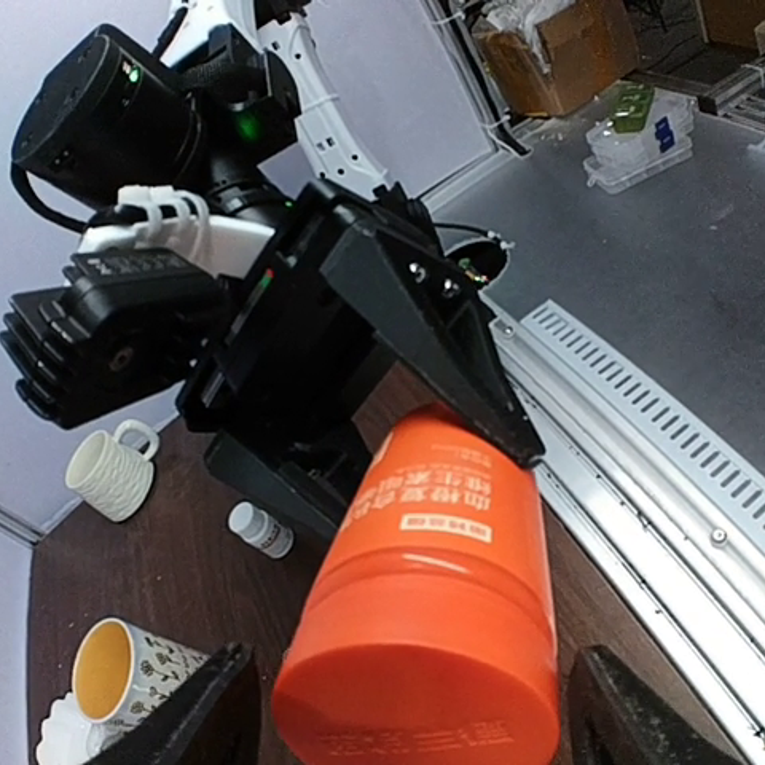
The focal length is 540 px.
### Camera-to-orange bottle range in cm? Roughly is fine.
7 cm

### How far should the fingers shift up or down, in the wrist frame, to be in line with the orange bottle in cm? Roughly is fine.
2 cm up

